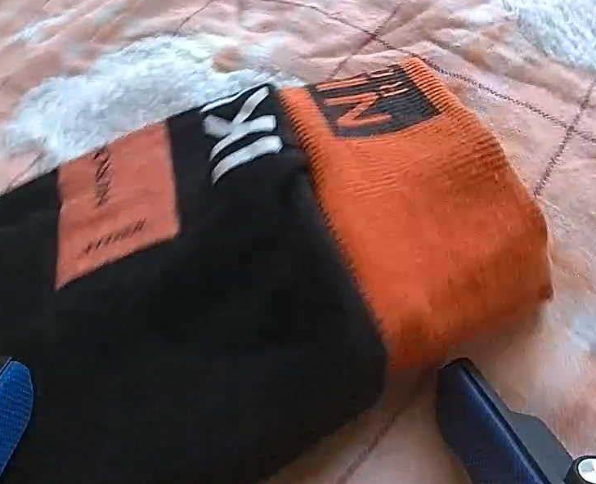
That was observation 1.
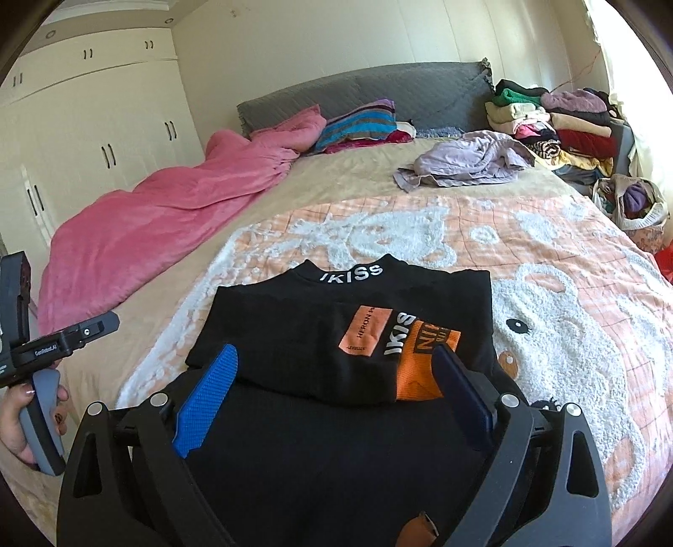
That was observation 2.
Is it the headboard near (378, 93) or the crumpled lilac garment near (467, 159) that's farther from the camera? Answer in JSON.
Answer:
{"result": "headboard"}
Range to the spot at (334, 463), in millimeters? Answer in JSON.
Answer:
{"result_mm": 166}
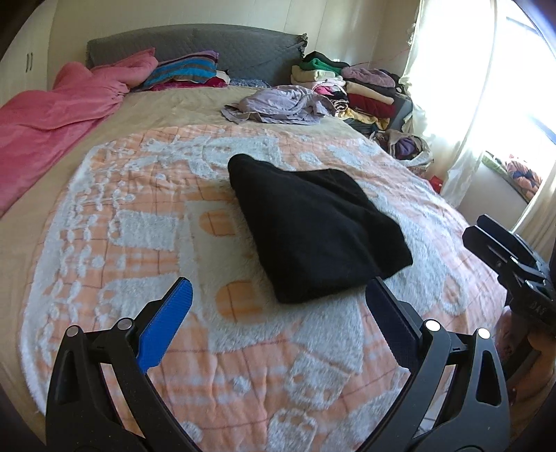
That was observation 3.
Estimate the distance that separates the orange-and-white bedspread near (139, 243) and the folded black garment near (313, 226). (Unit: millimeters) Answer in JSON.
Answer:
{"result_mm": 218}
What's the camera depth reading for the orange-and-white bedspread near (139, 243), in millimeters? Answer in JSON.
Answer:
{"result_mm": 235}
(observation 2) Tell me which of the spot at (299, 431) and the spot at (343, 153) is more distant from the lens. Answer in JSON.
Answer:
{"result": "spot at (343, 153)"}
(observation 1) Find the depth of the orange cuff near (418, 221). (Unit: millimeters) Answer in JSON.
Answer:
{"result_mm": 98}
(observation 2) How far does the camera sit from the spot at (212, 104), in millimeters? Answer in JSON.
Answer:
{"result_mm": 2018}
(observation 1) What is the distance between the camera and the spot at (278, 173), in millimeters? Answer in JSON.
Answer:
{"result_mm": 107}
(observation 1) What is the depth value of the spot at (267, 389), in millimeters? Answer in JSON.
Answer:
{"result_mm": 92}
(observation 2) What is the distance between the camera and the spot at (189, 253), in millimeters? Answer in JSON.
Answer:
{"result_mm": 689}
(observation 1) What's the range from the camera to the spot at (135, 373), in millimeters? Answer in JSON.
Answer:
{"result_mm": 99}
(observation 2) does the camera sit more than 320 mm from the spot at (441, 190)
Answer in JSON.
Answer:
{"result": true}
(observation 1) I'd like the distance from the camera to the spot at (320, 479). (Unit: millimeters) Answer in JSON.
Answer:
{"result_mm": 94}
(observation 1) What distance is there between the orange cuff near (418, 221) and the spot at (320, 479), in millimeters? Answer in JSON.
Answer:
{"result_mm": 55}
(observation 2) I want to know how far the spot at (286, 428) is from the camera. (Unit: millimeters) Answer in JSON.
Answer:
{"result_mm": 202}
